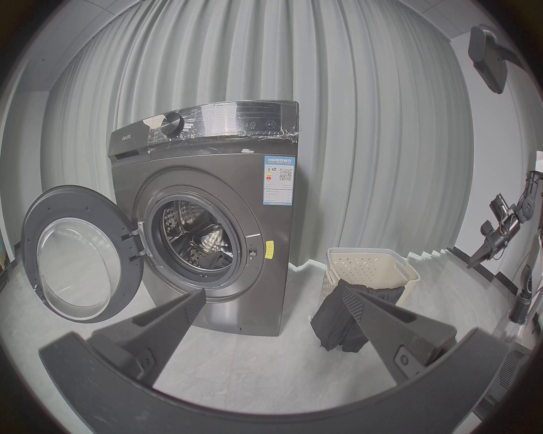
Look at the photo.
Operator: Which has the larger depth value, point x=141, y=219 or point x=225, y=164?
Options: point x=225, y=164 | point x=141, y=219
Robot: point x=141, y=219
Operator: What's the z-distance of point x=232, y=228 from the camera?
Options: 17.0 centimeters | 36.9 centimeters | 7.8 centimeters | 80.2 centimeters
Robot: 36.9 centimeters
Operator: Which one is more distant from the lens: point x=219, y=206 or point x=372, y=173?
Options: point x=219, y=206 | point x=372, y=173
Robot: point x=372, y=173
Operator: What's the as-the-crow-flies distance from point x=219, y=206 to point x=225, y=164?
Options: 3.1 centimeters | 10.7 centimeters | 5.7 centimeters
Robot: 10.7 centimeters
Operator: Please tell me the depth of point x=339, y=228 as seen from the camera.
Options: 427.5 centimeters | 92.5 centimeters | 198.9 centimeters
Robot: 92.5 centimeters
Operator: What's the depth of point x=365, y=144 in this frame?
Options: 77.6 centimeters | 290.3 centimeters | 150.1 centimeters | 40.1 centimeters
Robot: 77.6 centimeters
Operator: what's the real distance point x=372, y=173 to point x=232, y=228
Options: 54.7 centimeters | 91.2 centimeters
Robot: 91.2 centimeters
